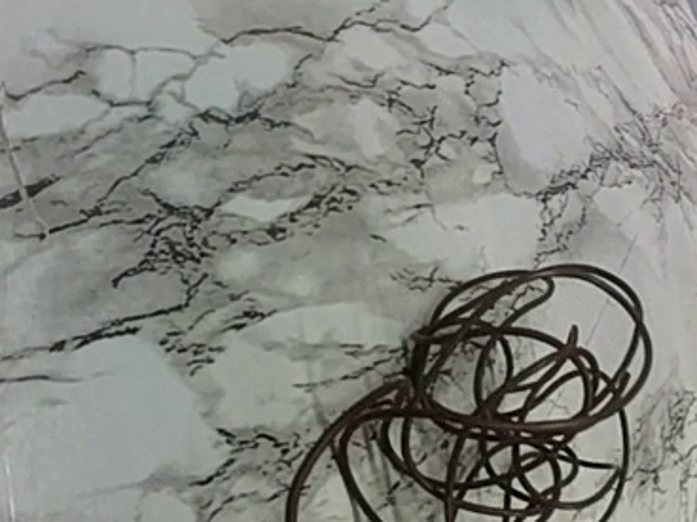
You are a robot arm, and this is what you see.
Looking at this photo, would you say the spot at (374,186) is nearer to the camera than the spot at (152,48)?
No.

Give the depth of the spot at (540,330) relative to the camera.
Approximately 19.1 centimetres.

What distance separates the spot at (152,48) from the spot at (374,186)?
Approximately 6.3 centimetres.

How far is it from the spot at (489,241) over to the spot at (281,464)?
Approximately 9.6 centimetres.

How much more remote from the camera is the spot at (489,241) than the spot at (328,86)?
Approximately 2.8 centimetres.

